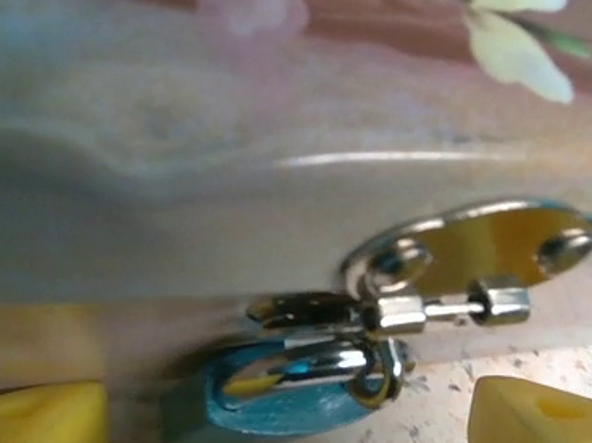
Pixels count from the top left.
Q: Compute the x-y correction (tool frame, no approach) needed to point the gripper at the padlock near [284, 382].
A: 0.0 centimeters right / 0.6 centimeters up
